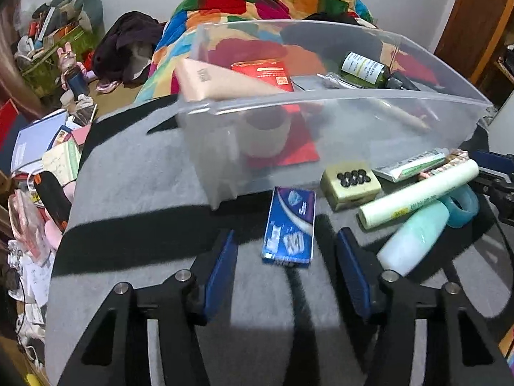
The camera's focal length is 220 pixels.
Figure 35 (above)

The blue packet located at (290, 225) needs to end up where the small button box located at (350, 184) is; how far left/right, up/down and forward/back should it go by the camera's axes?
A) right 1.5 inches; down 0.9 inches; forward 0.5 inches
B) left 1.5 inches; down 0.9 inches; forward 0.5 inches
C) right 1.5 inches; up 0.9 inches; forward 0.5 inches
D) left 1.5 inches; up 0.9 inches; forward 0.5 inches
C

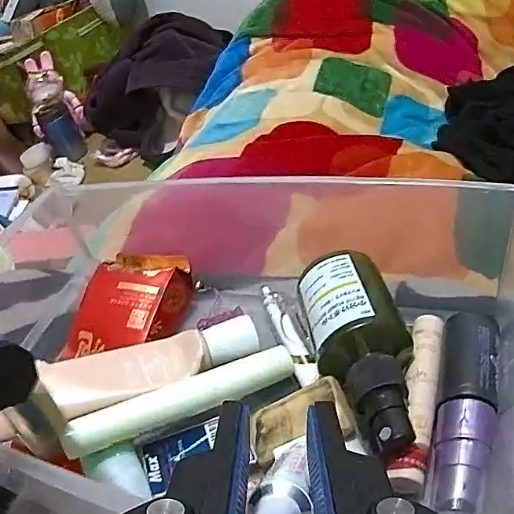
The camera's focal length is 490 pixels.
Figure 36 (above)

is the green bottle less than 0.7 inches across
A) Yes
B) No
B

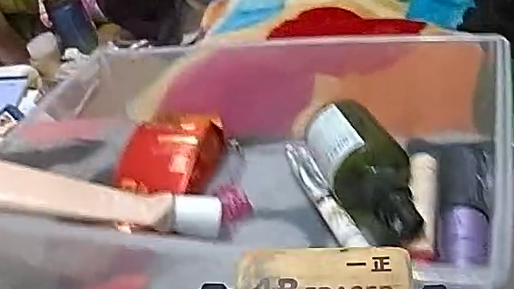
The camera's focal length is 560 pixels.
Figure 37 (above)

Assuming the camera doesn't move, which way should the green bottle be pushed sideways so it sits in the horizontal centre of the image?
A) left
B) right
A

